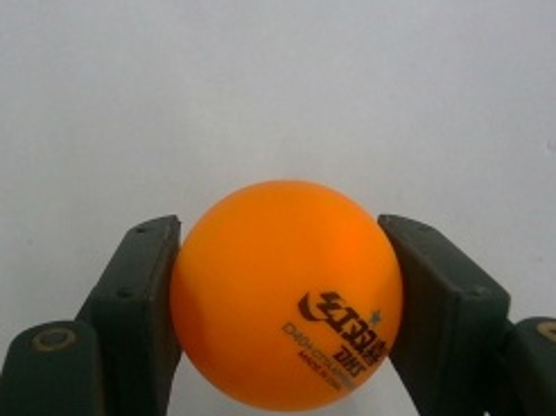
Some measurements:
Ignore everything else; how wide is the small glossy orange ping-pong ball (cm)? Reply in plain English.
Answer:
The breadth of the small glossy orange ping-pong ball is about 4.2 cm.
